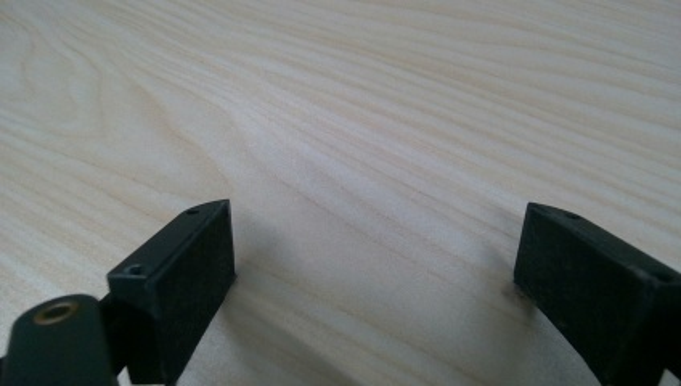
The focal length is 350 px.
What distance separates point (x=656, y=254) from the camera in centimetres? Format: JSON -> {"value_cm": 10.3}
Range to point (x=36, y=148) in centimetres? Format: JSON -> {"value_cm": 12.2}
Which is at less depth: point (x=145, y=198) or point (x=37, y=50)? Format: JSON -> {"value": "point (x=145, y=198)"}
Could you estimate how far point (x=227, y=95) is from the camera in centimetres? Format: JSON -> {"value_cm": 13.4}
Point (x=383, y=222) is how far from the camera in centimetres? Format: JSON -> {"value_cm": 10.8}
How much distance separates the camera from point (x=391, y=344) in centimetres? Format: JSON -> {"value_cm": 9.1}
For the log: distance between point (x=391, y=344) and point (x=37, y=50) in centimetres? Format: JSON -> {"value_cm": 18.1}
